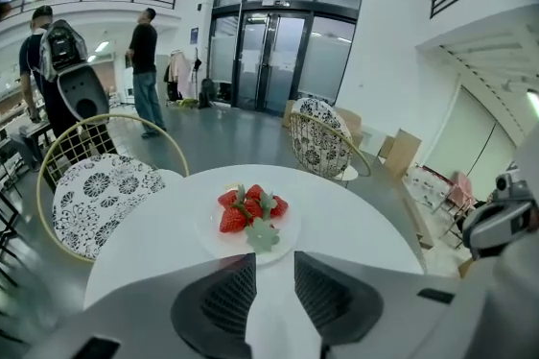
Could you work out the distance between the plate located at (220, 245) and the strawberry located at (233, 219)? Measure in centimetres. Use a full sentence.
Answer:
As the crow flies, the plate located at (220, 245) to the strawberry located at (233, 219) is 3.5 cm.
width of the strawberry located at (233, 219)? Measure in centimetres. Tell me briefly.
Answer:
The strawberry located at (233, 219) measures 3.2 cm across.
